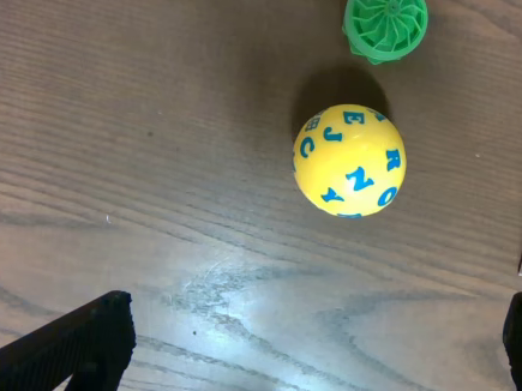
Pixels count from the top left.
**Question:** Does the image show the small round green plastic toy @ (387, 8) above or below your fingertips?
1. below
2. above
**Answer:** 2.

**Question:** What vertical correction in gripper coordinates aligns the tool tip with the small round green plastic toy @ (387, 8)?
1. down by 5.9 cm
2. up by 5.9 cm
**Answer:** 2.

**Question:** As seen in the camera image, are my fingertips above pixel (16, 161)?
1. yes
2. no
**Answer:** 2.

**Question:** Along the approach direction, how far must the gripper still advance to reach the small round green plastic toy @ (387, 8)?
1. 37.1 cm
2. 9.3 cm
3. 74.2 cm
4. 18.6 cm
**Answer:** 4.

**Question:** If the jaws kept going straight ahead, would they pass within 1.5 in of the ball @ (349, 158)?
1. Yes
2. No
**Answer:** 1.

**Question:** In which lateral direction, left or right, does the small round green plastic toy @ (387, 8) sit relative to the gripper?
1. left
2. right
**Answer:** 2.

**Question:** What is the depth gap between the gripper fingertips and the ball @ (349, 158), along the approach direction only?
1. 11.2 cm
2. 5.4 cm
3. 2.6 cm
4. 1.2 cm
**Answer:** 1.

